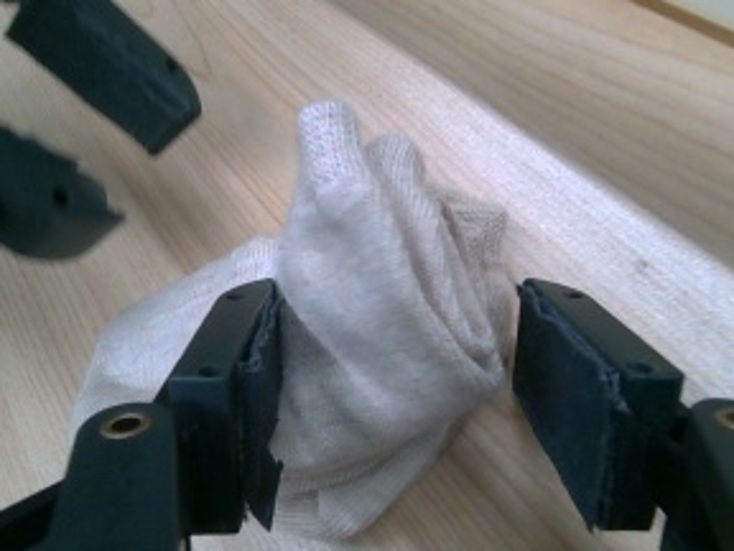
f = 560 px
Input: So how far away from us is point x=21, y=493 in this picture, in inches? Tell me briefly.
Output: The z-distance from the camera to point x=21, y=493 is 5.3 inches.
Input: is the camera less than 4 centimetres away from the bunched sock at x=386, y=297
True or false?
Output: False
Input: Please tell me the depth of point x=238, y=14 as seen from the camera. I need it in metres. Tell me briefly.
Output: Point x=238, y=14 sits 0.187 metres from the camera.
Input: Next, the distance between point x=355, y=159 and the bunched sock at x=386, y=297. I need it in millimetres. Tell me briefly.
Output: The bunched sock at x=386, y=297 lies at a distance from point x=355, y=159 of about 21 millimetres.
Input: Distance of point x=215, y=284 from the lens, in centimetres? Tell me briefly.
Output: The z-distance from the camera to point x=215, y=284 is 9.8 centimetres.
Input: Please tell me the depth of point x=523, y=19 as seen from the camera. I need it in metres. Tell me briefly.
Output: Point x=523, y=19 lies at roughly 0.149 metres from the camera.
